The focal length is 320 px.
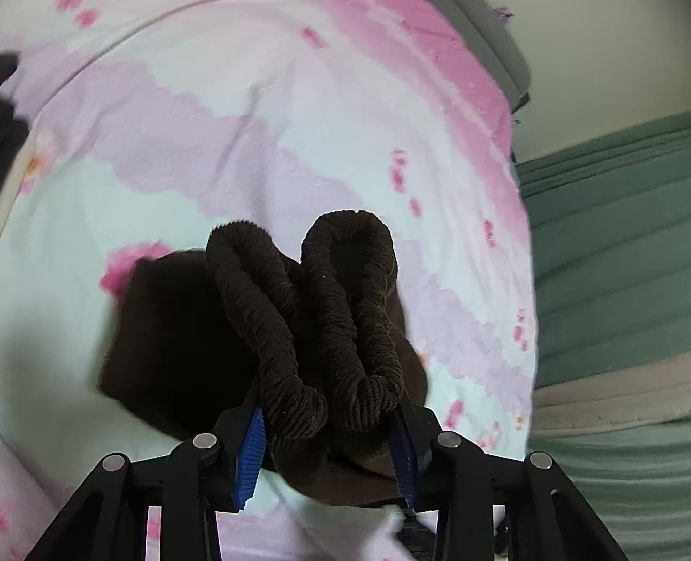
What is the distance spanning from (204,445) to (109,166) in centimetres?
27.3

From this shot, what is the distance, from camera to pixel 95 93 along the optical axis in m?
0.20

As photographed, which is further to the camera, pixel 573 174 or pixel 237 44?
pixel 573 174

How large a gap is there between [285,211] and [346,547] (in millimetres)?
425

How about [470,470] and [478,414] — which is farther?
[478,414]

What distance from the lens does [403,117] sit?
543 millimetres

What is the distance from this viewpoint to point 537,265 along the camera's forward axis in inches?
67.35

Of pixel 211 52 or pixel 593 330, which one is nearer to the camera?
pixel 211 52

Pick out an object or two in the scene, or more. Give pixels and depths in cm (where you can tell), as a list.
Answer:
- grey headboard (485, 37)
- pink flowered bedspread (237, 120): 30.6 cm

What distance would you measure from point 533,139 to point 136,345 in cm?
255.2

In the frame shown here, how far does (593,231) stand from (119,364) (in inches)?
83.22

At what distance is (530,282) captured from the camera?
2.942 ft

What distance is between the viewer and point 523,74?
4.389 feet

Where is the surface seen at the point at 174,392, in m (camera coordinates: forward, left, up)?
(0.171, 0.107, -0.070)

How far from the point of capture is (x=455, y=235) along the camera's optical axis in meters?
0.58

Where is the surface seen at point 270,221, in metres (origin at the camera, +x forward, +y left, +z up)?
(0.318, 0.077, 0.061)

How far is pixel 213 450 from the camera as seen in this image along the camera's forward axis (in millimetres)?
65

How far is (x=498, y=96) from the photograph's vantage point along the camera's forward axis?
111.3 cm
